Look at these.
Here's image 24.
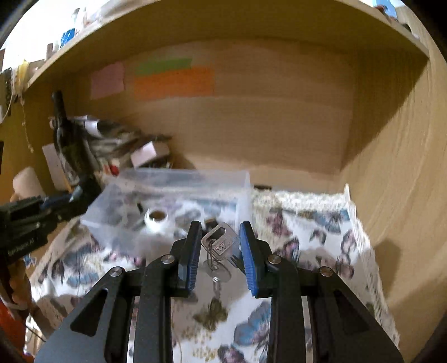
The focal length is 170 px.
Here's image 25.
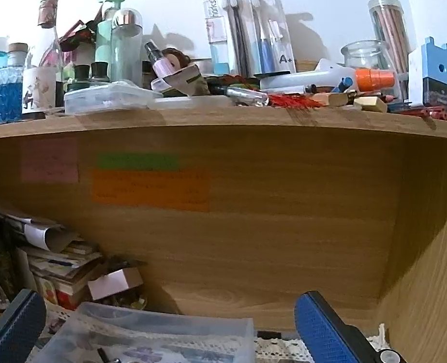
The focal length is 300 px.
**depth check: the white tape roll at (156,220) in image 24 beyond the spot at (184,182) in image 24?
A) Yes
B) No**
B

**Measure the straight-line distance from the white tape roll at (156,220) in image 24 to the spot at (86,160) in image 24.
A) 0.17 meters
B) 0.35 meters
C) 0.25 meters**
C

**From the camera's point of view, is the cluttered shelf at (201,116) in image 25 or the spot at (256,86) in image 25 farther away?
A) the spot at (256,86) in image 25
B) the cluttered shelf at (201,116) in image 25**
A

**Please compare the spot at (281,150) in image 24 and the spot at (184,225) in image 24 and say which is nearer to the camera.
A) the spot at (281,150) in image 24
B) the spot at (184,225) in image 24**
B

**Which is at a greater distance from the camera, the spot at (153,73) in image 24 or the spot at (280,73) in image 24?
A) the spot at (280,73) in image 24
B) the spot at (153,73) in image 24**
B

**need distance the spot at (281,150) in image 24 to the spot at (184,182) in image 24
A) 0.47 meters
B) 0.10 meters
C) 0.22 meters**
C

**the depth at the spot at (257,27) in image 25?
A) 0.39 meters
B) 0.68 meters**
A

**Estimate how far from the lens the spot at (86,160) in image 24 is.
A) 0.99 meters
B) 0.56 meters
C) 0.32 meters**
C

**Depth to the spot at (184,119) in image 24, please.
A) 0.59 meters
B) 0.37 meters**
B

